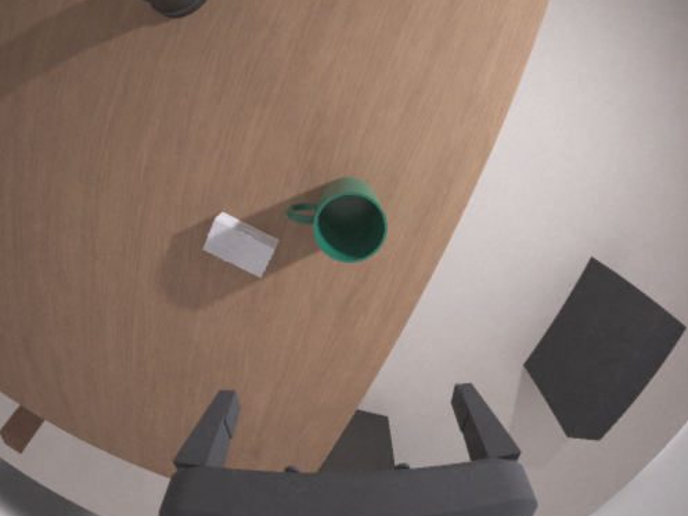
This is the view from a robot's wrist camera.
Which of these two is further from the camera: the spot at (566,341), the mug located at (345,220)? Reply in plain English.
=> The spot at (566,341) is deeper.
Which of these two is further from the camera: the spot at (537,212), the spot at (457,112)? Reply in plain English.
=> The spot at (537,212) is deeper.
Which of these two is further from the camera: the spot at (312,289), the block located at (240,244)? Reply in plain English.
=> The spot at (312,289) is deeper.
